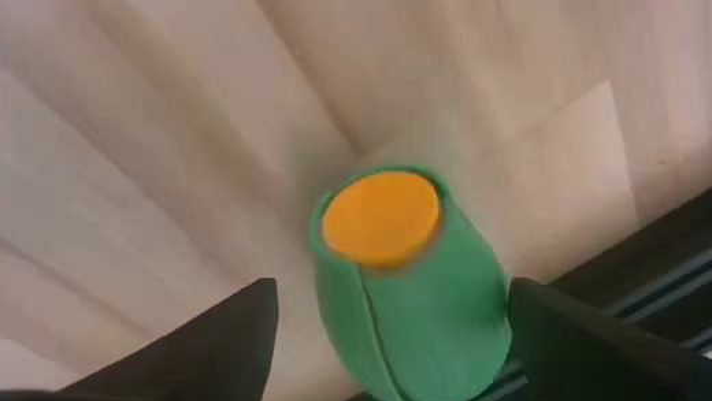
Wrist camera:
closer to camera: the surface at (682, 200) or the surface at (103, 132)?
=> The surface at (103, 132).
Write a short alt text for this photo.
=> A rounded green object with an orange oval on top sits on a wooden surface near dark gripper fingers.
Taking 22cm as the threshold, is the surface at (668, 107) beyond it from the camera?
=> No.
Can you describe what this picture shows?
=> A slightly blurry close-up looks down on a green item with an orange patch, resting on pale wood between two dark gripper fingers, with a black rail at the lower right.
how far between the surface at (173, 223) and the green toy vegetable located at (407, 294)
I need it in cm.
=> 6.8cm.
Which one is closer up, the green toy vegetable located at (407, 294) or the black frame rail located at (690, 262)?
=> The green toy vegetable.
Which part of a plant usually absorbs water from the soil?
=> The roots
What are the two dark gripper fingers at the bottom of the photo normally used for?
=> Grasping and holding objects
